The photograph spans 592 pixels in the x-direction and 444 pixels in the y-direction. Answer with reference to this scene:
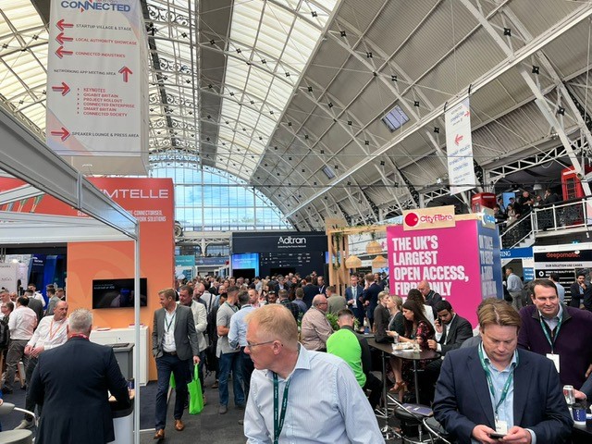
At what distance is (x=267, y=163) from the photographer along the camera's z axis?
103ft

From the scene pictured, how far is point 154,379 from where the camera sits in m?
7.50

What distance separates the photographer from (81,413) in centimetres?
272

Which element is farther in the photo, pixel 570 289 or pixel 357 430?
pixel 570 289

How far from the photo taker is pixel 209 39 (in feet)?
57.7

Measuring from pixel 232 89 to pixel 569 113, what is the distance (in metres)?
15.9

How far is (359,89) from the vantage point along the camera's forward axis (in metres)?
16.7

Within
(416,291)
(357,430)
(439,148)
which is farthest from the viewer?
(439,148)

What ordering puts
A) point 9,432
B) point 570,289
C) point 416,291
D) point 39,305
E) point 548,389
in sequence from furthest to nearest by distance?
point 570,289
point 39,305
point 416,291
point 9,432
point 548,389

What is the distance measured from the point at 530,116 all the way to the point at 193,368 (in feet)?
40.1

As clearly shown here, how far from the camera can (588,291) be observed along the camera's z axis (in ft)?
29.7

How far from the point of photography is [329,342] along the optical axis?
13.2 ft

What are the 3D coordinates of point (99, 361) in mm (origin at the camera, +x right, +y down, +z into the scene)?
(-1212, 859, 2791)

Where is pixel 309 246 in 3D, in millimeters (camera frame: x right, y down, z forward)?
(597, 1092, 20156)

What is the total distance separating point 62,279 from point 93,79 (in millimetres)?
17553

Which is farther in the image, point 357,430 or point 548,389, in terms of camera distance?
point 548,389

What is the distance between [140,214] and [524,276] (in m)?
10.6

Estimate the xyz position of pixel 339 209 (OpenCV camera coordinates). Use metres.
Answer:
(2.78, -0.79, 28.64)

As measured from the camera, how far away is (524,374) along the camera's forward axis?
1.89m

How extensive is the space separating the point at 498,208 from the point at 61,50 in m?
14.0

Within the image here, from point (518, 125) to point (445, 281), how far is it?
8613 millimetres

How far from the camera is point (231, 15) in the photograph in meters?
16.1
